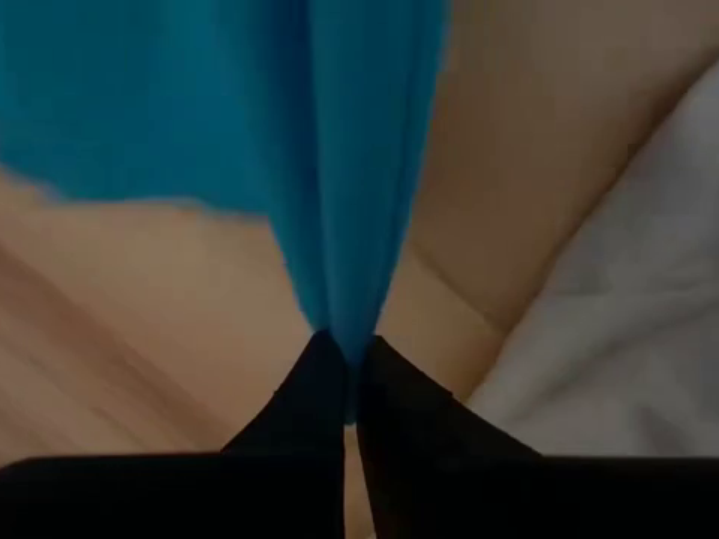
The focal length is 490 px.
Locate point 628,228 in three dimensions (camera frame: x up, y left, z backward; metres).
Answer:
(0.010, -0.063, -0.119)

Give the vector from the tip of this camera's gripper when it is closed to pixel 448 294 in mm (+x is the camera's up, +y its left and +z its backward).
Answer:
(13, -26, -42)

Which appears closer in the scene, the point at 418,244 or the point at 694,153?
the point at 694,153

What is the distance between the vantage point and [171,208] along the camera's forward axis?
0.158 m

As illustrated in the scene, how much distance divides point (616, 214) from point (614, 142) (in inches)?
0.71

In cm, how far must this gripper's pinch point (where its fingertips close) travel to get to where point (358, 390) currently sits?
2.1

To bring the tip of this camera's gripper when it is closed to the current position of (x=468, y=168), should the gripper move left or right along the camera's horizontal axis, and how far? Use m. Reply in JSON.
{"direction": "right", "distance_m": 0.028}

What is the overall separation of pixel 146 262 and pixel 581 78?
0.146 m

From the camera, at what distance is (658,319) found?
119mm

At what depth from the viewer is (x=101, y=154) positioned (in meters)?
0.153

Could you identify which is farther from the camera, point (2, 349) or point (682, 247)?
point (2, 349)

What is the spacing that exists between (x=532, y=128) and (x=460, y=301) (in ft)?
0.177

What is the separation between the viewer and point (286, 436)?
0.200 ft

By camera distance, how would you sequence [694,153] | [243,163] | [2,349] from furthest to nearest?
[2,349], [243,163], [694,153]

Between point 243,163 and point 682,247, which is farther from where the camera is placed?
point 243,163

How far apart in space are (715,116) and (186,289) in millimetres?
157

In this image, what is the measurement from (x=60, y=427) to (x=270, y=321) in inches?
5.64

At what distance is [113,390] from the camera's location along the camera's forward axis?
20.6cm

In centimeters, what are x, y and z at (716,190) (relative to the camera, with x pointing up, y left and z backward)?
(1.7, -7.6, -10.9)

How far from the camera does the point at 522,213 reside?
13.6 centimetres

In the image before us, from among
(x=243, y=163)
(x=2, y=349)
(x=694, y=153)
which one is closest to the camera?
(x=694, y=153)

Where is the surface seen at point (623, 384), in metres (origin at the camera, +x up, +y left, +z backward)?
(-0.028, -0.064, -0.123)

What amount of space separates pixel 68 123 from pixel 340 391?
0.444 feet

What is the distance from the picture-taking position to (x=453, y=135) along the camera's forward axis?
0.131 metres

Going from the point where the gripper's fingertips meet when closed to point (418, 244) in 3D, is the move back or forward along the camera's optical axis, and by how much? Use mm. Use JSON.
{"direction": "forward", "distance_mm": 37}

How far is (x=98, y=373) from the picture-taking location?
0.667 feet

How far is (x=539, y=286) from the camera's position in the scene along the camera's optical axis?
0.473 feet
